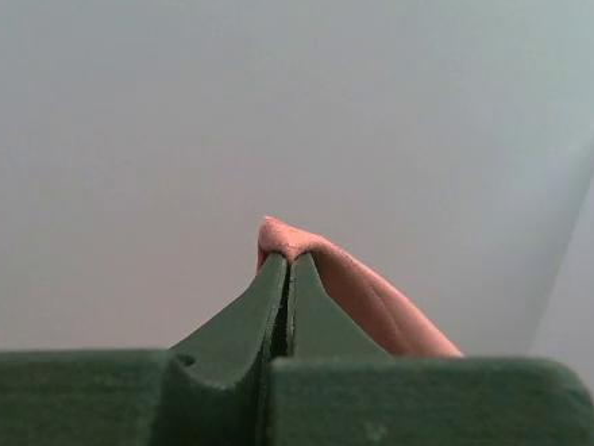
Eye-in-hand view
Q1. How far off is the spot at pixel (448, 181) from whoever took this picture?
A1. The estimated depth of the spot at pixel (448, 181) from the camera is 805 millimetres.

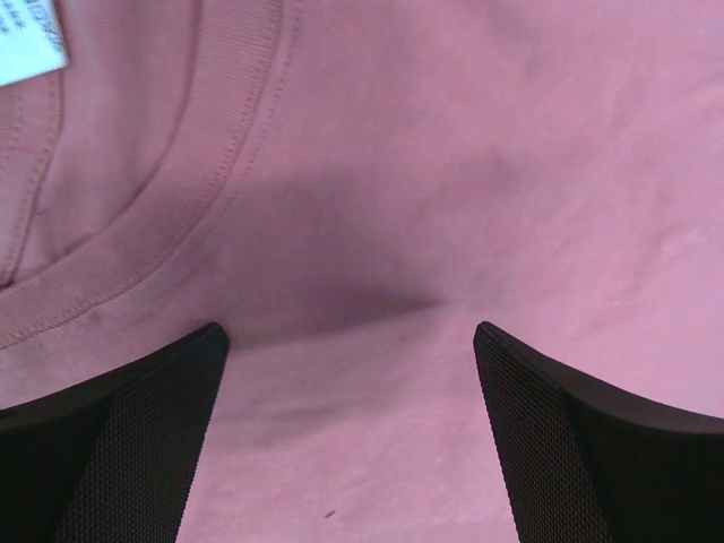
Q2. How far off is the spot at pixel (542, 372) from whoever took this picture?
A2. The estimated depth of the spot at pixel (542, 372) from the camera is 97 millimetres.

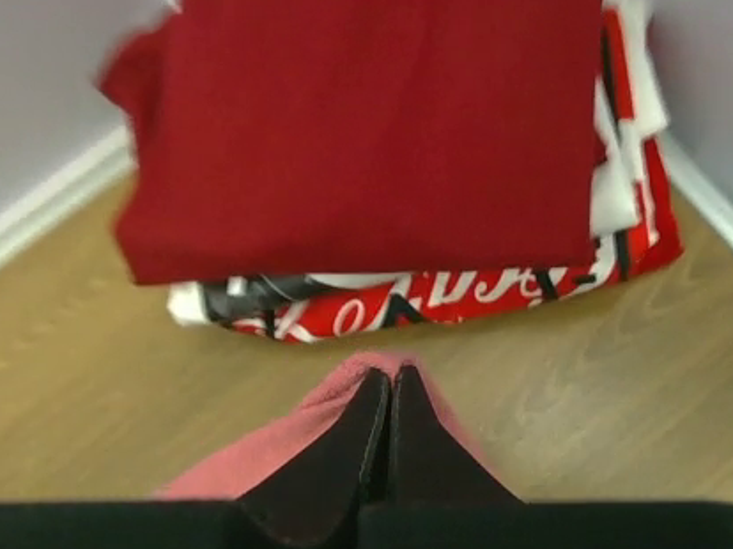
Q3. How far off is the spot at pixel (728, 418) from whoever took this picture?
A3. The estimated depth of the spot at pixel (728, 418) from the camera is 362 millimetres.

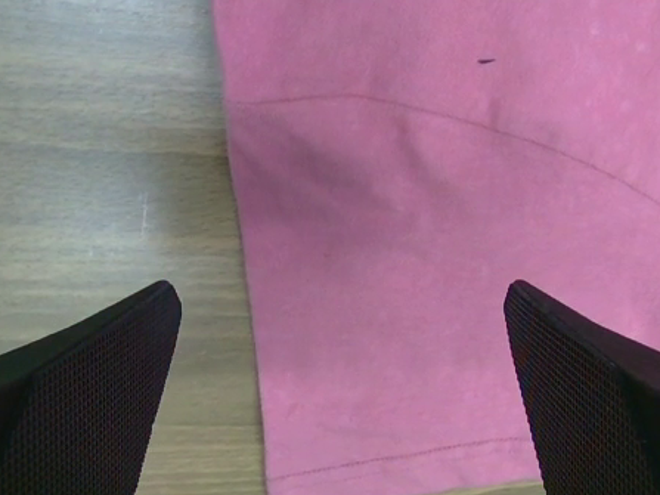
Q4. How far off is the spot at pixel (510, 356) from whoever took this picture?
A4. The estimated depth of the spot at pixel (510, 356) from the camera is 227 millimetres.

